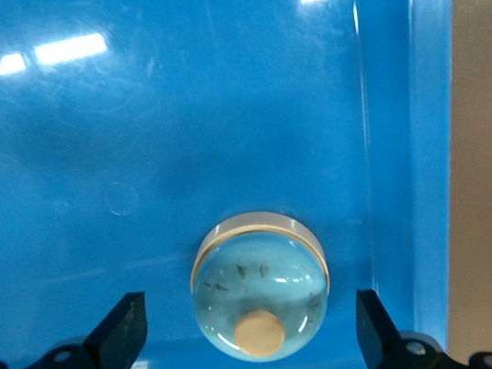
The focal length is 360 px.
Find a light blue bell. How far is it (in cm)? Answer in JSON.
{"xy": [261, 287], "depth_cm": 13.8}
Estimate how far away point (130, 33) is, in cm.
14.1
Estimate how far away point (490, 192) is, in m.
0.167
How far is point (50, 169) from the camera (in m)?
0.157
